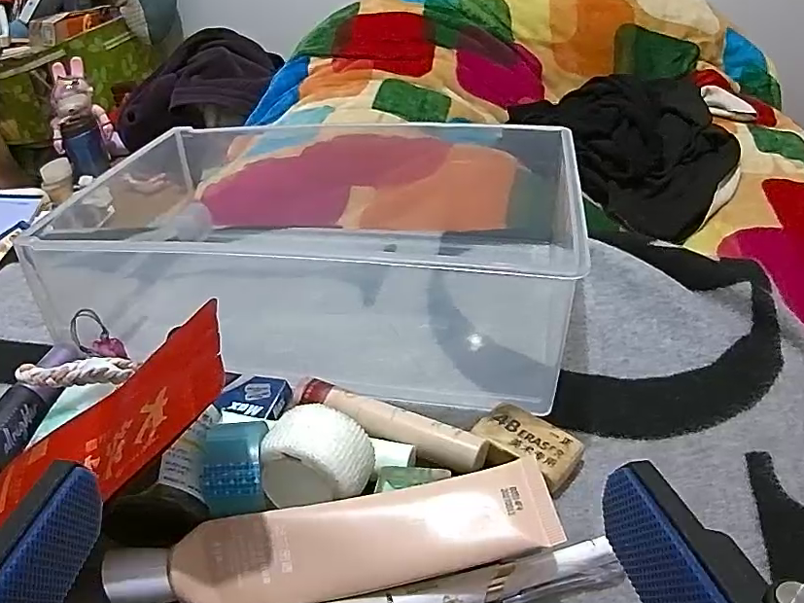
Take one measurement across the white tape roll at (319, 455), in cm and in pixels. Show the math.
Physical size ≈ 3.8 cm
Edge pixels: (260, 459), (374, 449)
Apparent size = √((374 − 260)² + (459 − 449)²) = 114 px
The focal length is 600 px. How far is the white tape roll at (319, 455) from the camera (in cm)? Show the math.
Depth = focal length × physical size ÷ apparent size = 600 × 3.8 ÷ 114 = 20.0 cm
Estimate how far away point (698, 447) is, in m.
0.21
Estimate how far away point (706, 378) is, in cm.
23.8
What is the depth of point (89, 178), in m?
1.12
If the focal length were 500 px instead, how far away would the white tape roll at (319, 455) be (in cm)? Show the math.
Depth = focal length × physical size ÷ apparent size = 500 × 3.8 ÷ 114 = 16.7 cm
